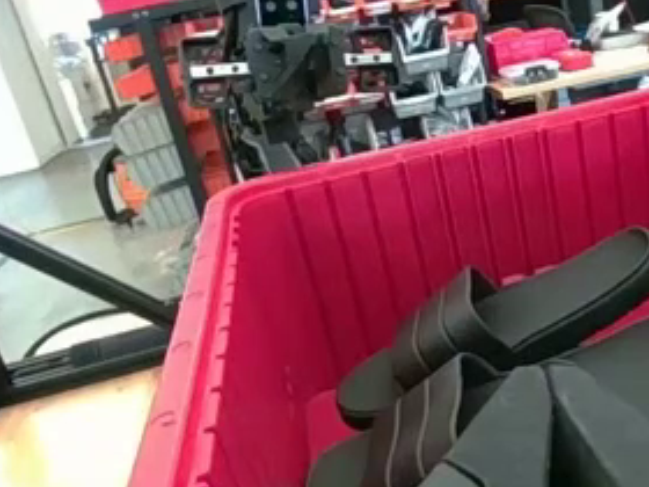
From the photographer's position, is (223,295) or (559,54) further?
(559,54)

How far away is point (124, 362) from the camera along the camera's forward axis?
836 millimetres

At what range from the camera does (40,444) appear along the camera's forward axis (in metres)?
0.75

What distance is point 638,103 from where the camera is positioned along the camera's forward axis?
611mm

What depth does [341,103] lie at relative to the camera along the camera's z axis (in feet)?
8.03

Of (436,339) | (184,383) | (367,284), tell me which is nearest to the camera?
(184,383)

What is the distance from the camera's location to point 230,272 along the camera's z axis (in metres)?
0.47

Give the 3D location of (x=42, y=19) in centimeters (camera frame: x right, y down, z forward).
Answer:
(-197.7, -160.2, 589.1)

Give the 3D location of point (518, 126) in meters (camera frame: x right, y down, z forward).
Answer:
(0.164, -0.100, 0.622)

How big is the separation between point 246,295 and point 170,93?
2412 mm

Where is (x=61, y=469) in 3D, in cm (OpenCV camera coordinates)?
(-22.4, 19.7, 69.7)

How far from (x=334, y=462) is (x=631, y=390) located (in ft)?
0.63

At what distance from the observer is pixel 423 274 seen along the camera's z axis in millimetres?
645

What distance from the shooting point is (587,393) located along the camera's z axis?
0.286 ft

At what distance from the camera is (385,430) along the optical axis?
453 mm

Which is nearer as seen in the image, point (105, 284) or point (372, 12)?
point (105, 284)

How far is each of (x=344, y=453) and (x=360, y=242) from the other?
203mm

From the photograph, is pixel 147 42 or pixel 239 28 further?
pixel 147 42

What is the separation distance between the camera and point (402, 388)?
1.648 ft

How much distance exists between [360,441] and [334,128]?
2.05 meters

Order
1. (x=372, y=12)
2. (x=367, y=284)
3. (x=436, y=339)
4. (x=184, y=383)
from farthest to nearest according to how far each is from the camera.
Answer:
(x=372, y=12), (x=367, y=284), (x=436, y=339), (x=184, y=383)

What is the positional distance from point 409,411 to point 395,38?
201.1cm
